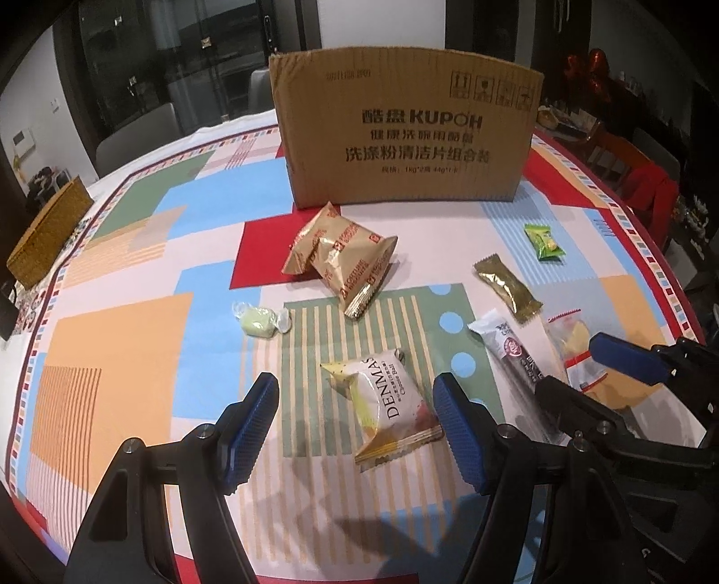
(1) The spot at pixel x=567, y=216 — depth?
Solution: That's 247 millimeters.
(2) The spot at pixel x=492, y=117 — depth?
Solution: That's 174 millimeters.
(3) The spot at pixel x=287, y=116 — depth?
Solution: That's 174 millimeters.
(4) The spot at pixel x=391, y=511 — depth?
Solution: That's 117 millimeters.
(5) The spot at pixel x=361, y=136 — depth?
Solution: That's 195 millimeters.
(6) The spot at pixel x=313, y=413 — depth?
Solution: That's 152 millimeters.
